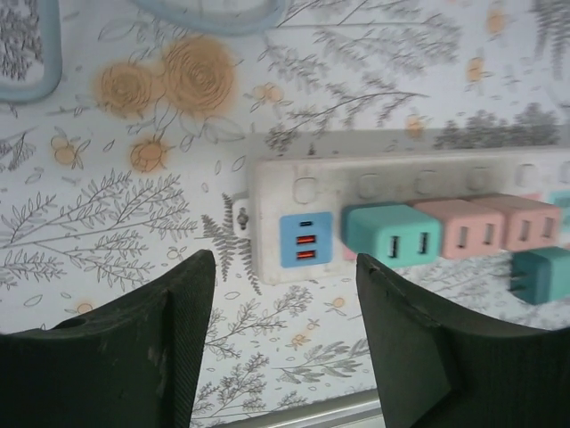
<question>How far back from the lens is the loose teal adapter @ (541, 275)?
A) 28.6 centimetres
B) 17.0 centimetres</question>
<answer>A</answer>
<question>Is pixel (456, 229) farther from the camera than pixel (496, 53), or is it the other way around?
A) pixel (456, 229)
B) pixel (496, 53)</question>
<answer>B</answer>
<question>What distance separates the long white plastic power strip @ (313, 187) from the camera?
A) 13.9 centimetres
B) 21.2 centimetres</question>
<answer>B</answer>
